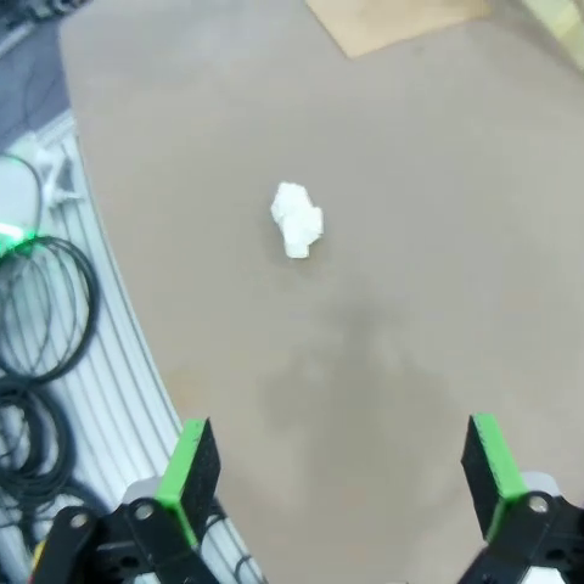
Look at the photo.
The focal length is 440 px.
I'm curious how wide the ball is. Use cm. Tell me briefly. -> The span of the ball from edge to edge is 4.4 centimeters.
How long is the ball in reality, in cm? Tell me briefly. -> The true length of the ball, not its pixel size, is 6.9 centimeters.
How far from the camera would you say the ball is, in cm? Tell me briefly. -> The ball appears at a camera distance of 40.8 centimeters.
